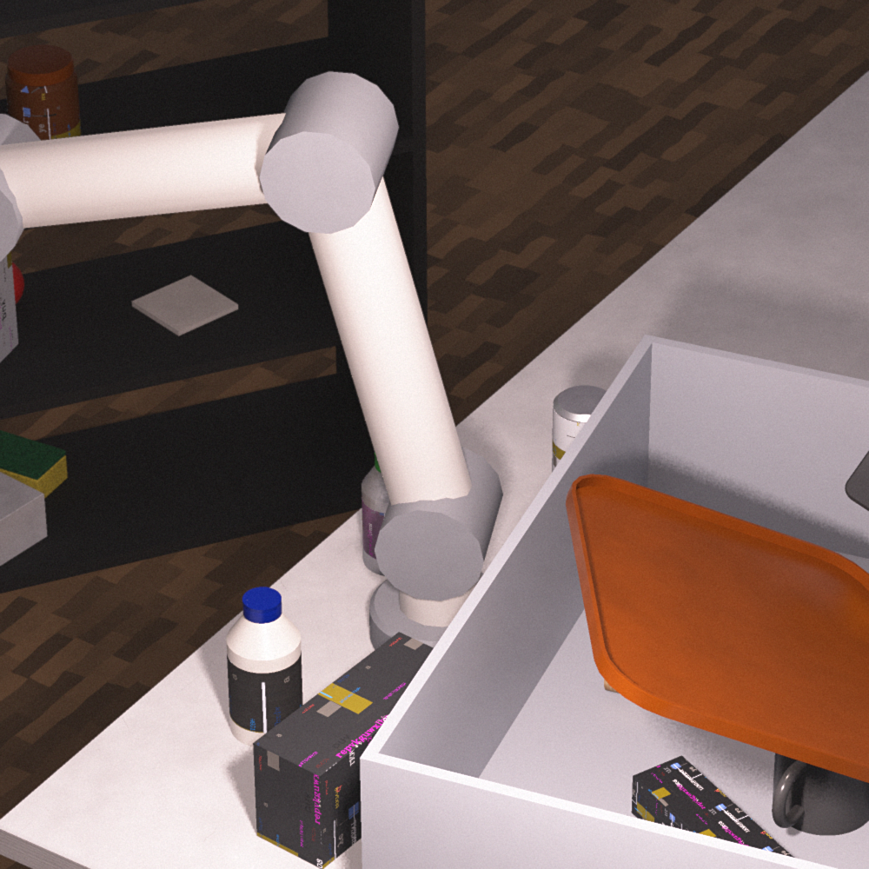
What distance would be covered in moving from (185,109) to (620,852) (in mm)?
1681

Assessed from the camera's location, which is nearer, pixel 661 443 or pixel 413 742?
pixel 413 742

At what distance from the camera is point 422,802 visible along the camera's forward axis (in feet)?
8.585

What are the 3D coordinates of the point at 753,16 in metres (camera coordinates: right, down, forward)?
(0.450, -0.589, 5.260)

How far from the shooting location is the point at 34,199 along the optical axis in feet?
9.353

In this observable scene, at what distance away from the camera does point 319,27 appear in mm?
5238

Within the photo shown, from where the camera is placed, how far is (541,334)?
4561mm

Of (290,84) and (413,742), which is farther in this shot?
(290,84)

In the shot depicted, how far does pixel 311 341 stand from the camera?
4.105m

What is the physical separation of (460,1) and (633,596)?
2681 millimetres

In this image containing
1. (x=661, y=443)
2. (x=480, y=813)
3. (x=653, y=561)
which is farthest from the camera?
(x=661, y=443)

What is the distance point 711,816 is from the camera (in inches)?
108.84

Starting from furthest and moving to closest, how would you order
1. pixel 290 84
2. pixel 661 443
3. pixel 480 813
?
pixel 290 84 → pixel 661 443 → pixel 480 813

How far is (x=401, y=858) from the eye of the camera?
265.3cm

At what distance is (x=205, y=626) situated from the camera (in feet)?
13.350

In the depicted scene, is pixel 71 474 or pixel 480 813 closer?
pixel 480 813

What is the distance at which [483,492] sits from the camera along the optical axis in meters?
2.944

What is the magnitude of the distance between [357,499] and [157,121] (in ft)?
1.652

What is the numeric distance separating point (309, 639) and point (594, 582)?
37.2 centimetres

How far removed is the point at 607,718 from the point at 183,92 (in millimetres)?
1386

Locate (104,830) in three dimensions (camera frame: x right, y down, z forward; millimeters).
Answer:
(-249, 299, 2818)

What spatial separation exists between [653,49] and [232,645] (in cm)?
246.1

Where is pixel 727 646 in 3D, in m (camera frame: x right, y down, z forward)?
(0.213, 0.154, 2.718)
